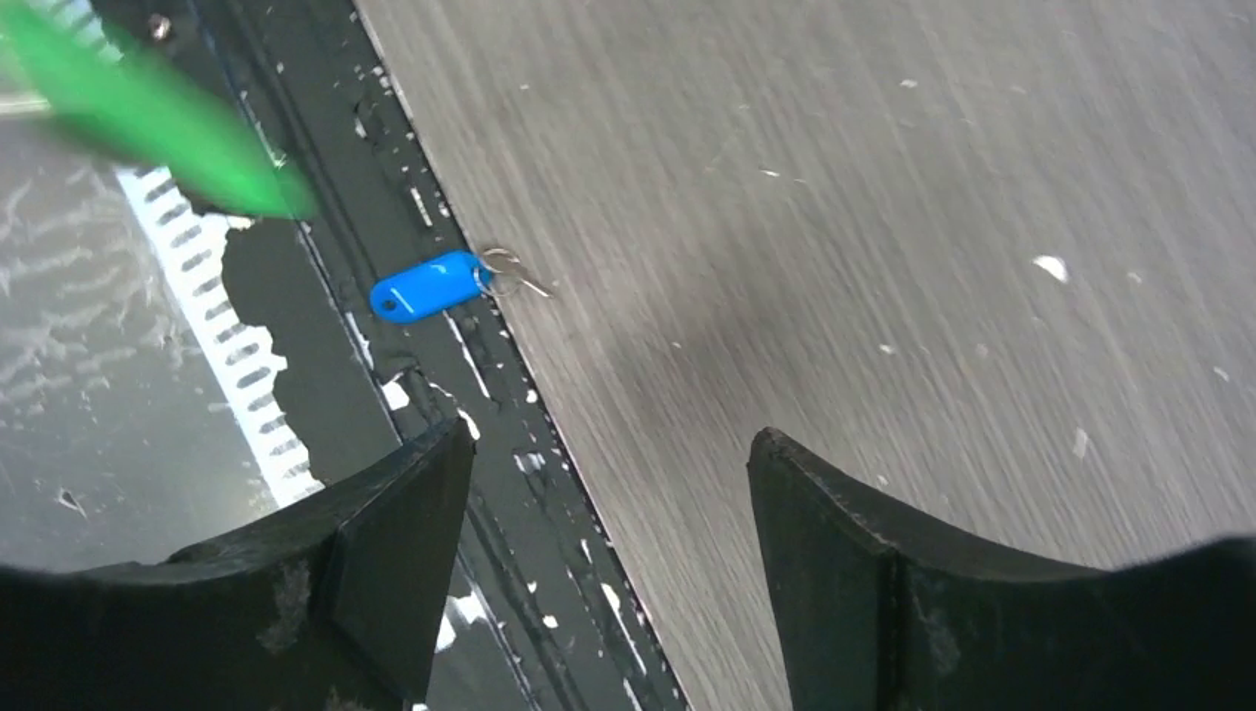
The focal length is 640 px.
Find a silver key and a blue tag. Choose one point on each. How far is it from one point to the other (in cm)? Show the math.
Silver key: pixel (499, 259), depth ~ 25.3 cm
Blue tag: pixel (433, 285), depth ~ 24.8 cm
Offset across the image ~ 2.7 cm
Depth offset = 25.3 - 24.8 = 0.5 cm
Straight-line distance = sqrt(offset across the image**2 + depth offset**2) = sqrt(2.7**2 + 0.5**2) = 2.7 cm
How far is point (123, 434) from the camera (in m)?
0.283
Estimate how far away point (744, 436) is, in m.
0.247
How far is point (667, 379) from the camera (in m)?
0.249
